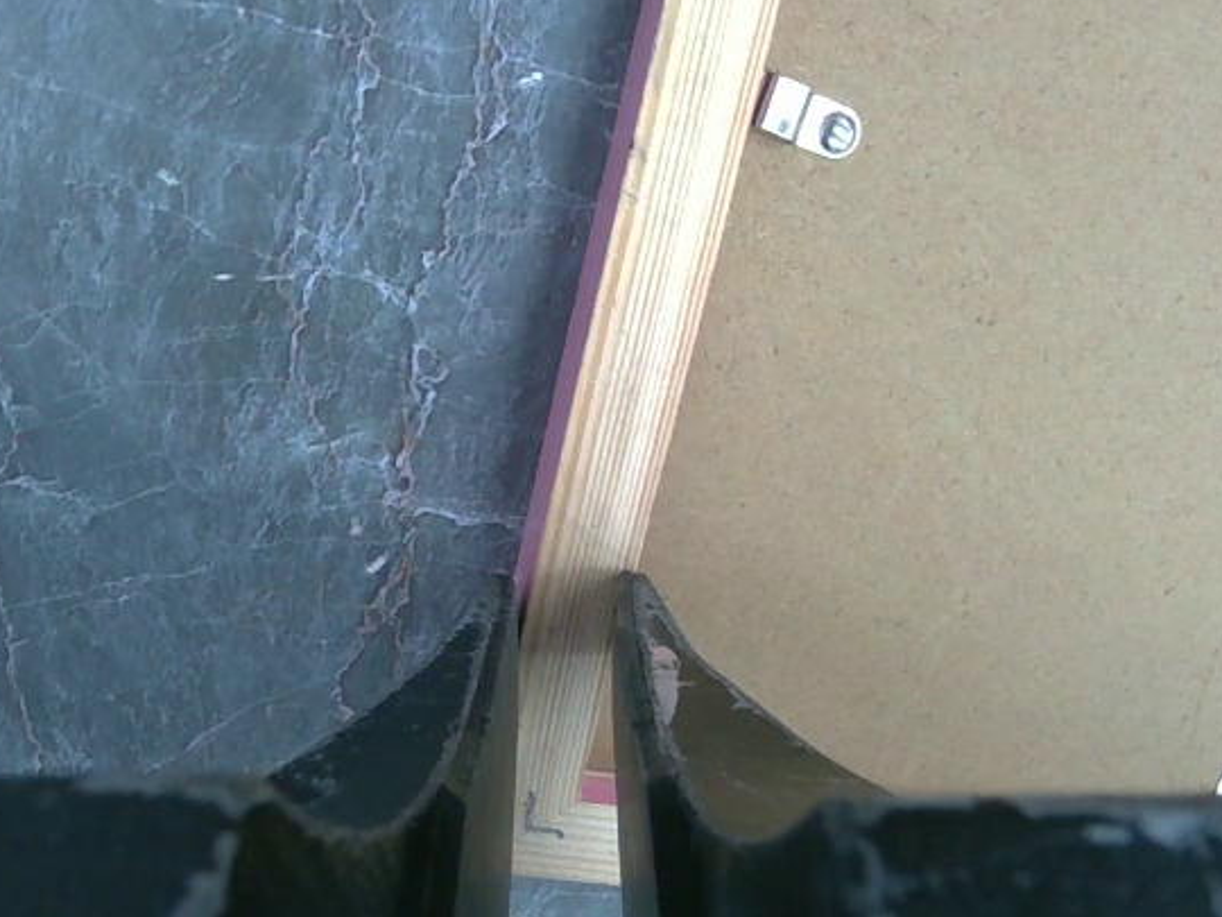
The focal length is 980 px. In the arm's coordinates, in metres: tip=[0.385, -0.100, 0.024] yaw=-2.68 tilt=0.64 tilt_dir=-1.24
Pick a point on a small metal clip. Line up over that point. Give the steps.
Small metal clip: at (813, 121)
Going straight down, the gripper lands at: (566, 596)
Offset right in the picture: about 0.038 m
Offset up in the picture: about 0.069 m
Picture right, in the arm's axes = (cos(yaw), sin(yaw)) = (cos(-2.68), sin(-2.68)) = (-0.895, -0.445)
Picture up, in the arm's axes = (-sin(yaw), cos(yaw)) = (0.445, -0.895)
Move = offset right * picture right + offset up * picture up = 0.038 * (-0.895, -0.445) + 0.069 * (0.445, -0.895) = (-0.003, -0.079) m
Goal = tip + move = (0.385, -0.100) + (-0.003, -0.079) = (0.382, -0.179) m
Length of the move = sqrt((-0.003)^2 + (-0.079)^2) = 0.079 m
Lined up before moving (within 0.02 m)? 0.079 >= 0.02, so no
